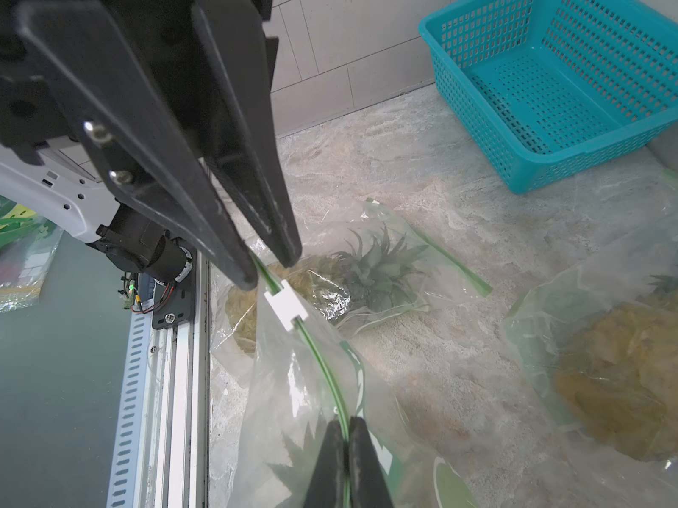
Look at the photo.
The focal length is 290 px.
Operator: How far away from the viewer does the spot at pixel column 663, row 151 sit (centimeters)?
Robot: ~39.2 centimeters
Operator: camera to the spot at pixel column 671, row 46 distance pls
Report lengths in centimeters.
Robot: ~36.1 centimeters
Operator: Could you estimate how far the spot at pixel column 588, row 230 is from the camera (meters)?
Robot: ~0.384 meters
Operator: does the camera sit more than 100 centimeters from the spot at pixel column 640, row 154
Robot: no
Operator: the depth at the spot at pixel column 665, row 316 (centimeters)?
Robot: ~23.8 centimeters
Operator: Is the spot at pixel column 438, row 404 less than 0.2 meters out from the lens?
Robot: no
